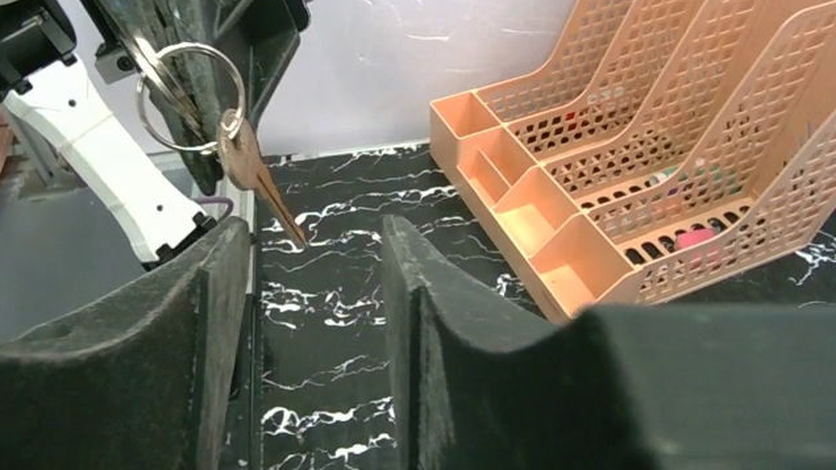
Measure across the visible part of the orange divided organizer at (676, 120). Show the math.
True size ≈ 37.9 cm
Edges: (576, 6), (801, 246)
Size in pixels = √((801 - 576)² + (246 - 6)²) = 329 px
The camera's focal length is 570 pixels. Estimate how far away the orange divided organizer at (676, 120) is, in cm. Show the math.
Depth = focal length × true size / size in pixels = 570 × 37.9 / 329 = 65.7 cm
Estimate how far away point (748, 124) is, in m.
0.594
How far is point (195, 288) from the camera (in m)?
0.094
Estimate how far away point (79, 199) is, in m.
0.816
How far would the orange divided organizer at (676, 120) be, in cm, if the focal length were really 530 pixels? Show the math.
Depth = focal length × true size / size in pixels = 530 × 37.9 / 329 = 61.1 cm
